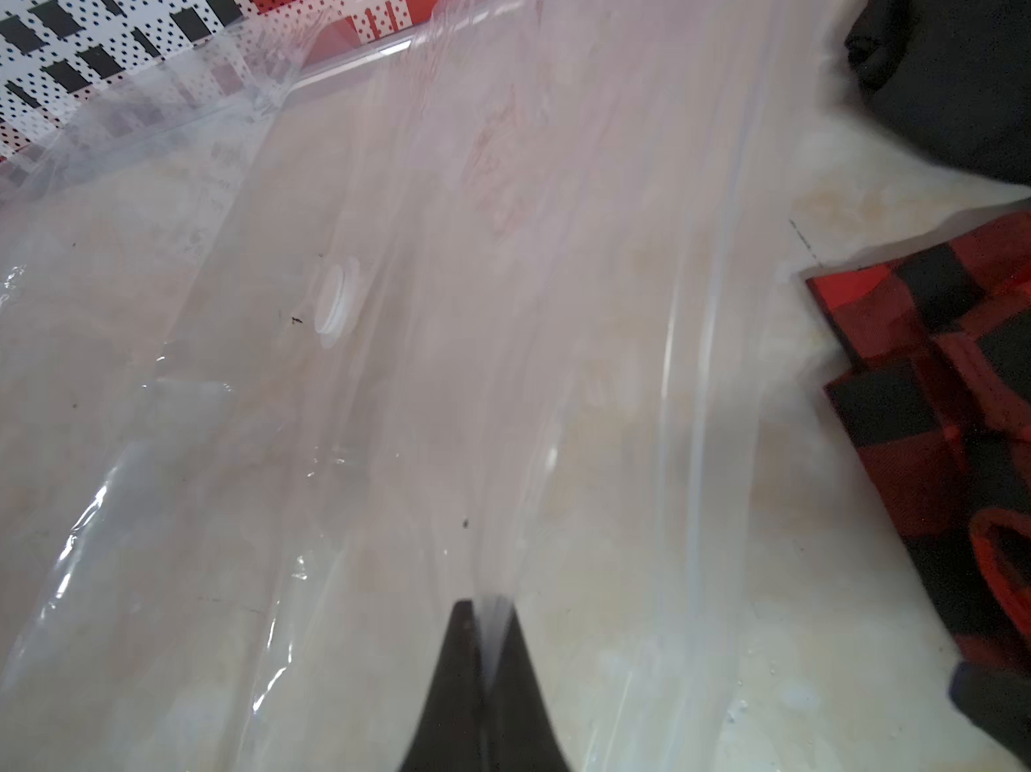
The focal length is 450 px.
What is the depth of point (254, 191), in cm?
33.4
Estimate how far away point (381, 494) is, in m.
0.260
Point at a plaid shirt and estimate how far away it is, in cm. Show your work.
Position in the image: (969, 401)
Opposite edges: (958, 237), (958, 645)
Size in the image = 645 − 237 = 408 px
Physical size ≈ 19.0 cm
Distance from the camera = focal length × physical size / size in the image = 450 × 19.0 / 408 = 21.0 cm
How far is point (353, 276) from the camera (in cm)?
30.1
